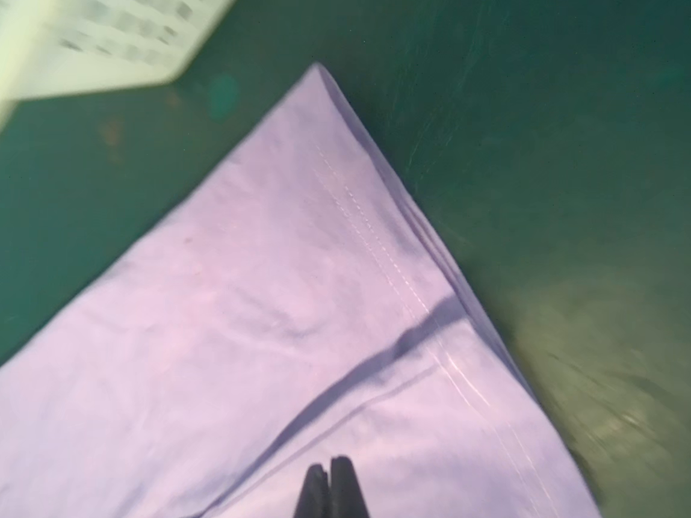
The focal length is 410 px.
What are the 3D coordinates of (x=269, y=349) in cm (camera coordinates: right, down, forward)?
(-3.7, 4.0, 19.1)

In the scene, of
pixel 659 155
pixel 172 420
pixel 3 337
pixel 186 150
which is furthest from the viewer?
pixel 3 337

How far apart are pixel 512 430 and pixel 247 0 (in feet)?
0.665

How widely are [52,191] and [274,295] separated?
0.462 ft

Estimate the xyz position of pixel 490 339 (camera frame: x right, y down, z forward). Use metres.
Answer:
(0.058, 0.030, 0.167)

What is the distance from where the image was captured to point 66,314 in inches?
8.71

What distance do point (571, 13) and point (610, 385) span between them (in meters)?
0.127

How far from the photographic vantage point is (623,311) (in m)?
0.155

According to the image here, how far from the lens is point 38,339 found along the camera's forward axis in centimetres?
22.9

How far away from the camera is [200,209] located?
19.1 centimetres

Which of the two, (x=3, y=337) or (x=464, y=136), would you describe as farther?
(x=3, y=337)

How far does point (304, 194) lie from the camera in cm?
17.7

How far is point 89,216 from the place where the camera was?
0.684 ft

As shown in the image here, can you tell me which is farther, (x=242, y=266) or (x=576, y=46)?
(x=242, y=266)

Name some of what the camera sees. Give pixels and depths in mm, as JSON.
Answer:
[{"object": "lavender t-shirt", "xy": [240, 356], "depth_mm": 196}]

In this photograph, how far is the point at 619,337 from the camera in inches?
6.15

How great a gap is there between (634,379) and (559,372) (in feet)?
0.080

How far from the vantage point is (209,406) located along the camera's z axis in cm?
20.4
